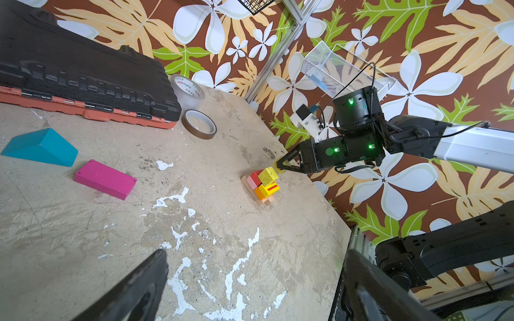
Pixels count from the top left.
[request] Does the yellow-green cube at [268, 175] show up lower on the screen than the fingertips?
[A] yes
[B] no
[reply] [B]
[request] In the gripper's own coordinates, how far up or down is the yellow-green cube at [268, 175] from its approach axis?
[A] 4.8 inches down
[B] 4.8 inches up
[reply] [A]
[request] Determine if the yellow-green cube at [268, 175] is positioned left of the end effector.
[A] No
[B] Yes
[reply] [A]
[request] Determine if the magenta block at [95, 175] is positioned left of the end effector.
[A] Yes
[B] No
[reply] [A]
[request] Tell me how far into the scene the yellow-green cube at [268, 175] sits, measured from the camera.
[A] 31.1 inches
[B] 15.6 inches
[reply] [B]
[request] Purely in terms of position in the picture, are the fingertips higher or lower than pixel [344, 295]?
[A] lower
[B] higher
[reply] [B]
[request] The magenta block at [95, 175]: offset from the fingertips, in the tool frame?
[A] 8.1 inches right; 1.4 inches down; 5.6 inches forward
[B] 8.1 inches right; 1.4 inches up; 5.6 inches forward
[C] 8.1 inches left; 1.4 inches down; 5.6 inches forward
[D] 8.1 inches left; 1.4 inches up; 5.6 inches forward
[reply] [C]
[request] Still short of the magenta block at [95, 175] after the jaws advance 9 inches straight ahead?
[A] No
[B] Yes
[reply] [A]
